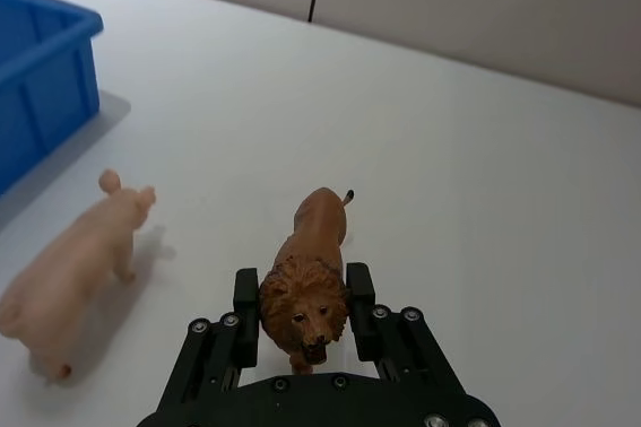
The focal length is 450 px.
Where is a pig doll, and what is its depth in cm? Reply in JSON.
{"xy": [44, 303], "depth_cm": 16.5}
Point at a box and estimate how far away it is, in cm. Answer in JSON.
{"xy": [14, 89], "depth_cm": 23.6}
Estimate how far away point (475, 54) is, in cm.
46.4
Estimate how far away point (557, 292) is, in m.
0.259
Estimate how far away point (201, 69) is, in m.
0.387
